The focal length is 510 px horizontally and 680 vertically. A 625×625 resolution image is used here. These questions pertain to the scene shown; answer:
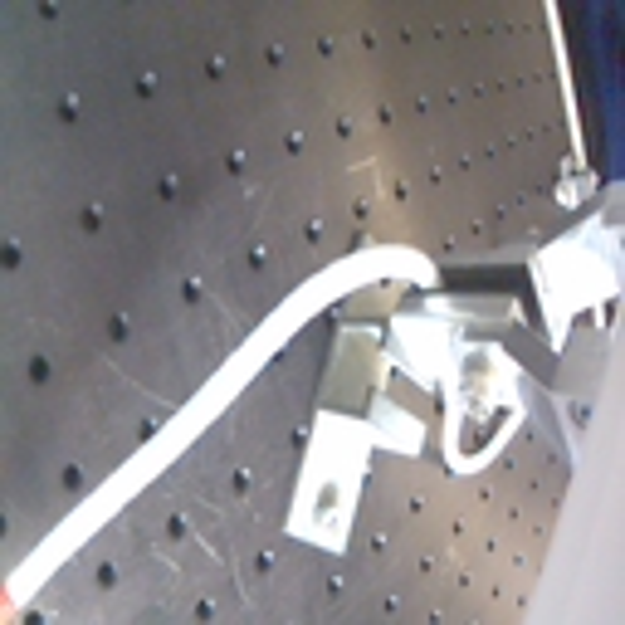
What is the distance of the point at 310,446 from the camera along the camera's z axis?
0.593ft

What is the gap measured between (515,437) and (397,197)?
0.130m

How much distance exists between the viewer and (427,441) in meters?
0.223

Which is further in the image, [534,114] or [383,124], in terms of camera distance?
[534,114]

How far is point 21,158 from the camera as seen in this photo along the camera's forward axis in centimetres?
12.5

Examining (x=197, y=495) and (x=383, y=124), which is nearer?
(x=197, y=495)

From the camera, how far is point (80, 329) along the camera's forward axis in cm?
13.5

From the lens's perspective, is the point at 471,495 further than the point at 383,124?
Yes

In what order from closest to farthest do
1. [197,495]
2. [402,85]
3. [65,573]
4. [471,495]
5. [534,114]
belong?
1. [65,573]
2. [197,495]
3. [402,85]
4. [471,495]
5. [534,114]

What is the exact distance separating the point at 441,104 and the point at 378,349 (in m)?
0.099

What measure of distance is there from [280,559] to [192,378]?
0.060 m

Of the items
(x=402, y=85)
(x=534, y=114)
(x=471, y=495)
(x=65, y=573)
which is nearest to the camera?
(x=65, y=573)

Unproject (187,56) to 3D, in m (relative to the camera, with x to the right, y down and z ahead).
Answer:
(-0.039, -0.062, 0.156)

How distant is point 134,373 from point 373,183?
0.364ft

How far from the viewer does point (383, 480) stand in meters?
0.206

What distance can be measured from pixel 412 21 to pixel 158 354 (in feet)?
0.532

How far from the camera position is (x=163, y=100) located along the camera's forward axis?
0.494ft

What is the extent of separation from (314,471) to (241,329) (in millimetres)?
48

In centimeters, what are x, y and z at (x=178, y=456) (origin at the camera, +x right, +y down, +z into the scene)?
(-4.0, 3.4, 15.3)

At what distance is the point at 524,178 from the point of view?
280 millimetres

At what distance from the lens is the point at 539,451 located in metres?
0.288

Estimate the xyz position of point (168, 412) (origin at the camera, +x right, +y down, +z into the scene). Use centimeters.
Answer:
(-4.3, 2.3, 15.1)

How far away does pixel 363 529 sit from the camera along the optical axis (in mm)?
199
